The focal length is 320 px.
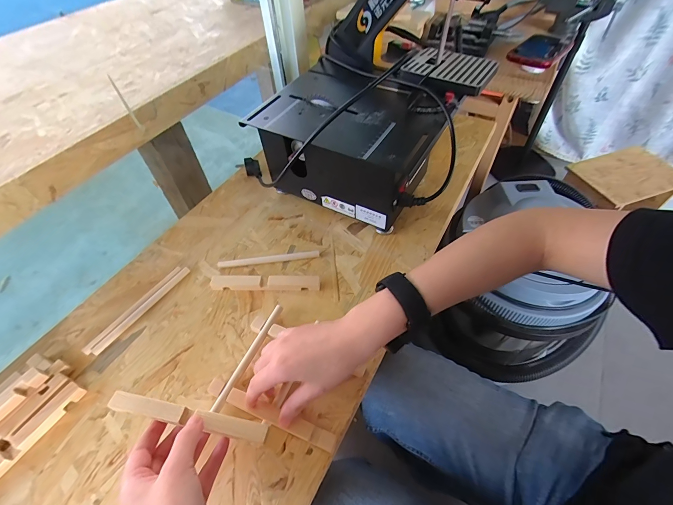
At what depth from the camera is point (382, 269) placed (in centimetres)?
46.8

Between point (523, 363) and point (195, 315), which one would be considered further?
point (523, 363)

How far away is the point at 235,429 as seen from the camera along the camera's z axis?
29.6cm

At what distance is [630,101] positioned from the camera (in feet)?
3.922

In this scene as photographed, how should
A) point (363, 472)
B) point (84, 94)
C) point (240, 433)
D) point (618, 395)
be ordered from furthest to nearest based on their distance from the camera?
point (618, 395) > point (84, 94) > point (363, 472) > point (240, 433)

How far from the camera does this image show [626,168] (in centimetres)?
102.9

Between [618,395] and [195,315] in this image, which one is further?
[618,395]

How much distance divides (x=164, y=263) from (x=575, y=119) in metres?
1.535

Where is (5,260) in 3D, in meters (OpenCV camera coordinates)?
(-1.355, 0.033, 1.322)

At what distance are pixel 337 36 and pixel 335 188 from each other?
10.91 inches

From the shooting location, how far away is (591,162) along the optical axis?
40.92 inches

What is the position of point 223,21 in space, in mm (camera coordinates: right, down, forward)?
(-271, -552, 771)

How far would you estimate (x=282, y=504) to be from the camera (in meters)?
0.306

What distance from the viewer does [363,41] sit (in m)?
0.533

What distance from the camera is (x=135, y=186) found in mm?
1611

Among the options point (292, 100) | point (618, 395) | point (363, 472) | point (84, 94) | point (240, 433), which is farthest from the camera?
point (618, 395)

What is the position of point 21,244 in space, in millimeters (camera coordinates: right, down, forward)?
(-1330, -33, 1362)

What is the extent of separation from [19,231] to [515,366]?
75.23 inches

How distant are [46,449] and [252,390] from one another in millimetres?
235

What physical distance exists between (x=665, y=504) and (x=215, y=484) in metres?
0.371

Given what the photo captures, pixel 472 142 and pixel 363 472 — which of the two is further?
pixel 472 142

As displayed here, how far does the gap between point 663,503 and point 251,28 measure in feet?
3.149

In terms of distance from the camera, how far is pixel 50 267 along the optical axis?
1.330 meters
